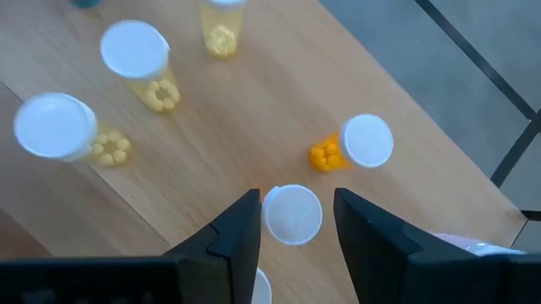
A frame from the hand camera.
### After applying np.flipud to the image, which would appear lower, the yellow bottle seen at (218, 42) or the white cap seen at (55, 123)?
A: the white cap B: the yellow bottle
B: the yellow bottle

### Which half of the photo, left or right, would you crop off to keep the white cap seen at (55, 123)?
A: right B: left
A: right

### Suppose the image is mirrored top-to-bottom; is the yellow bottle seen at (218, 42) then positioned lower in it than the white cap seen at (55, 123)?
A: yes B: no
A: yes

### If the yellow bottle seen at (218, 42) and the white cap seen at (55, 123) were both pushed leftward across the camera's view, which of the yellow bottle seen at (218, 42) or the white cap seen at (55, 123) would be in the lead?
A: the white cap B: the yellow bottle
A: the white cap

